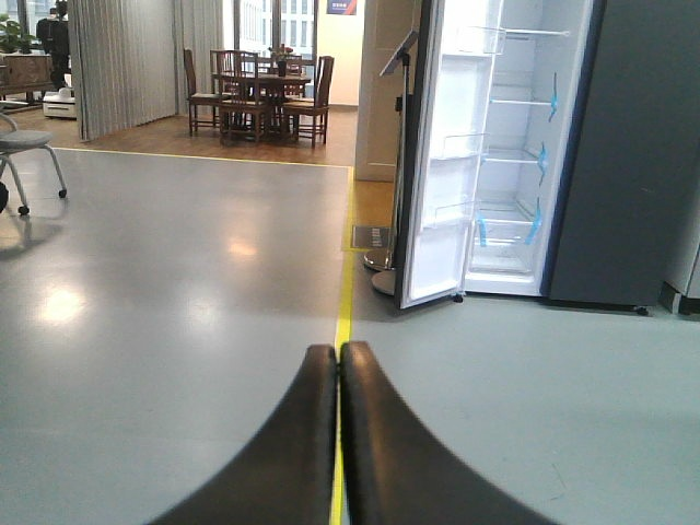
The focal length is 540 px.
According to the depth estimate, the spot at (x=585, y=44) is 2.10 m from the camera.
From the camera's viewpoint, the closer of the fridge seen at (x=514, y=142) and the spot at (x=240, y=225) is the fridge seen at (x=514, y=142).
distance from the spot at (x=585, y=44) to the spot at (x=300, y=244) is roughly 1.68 m
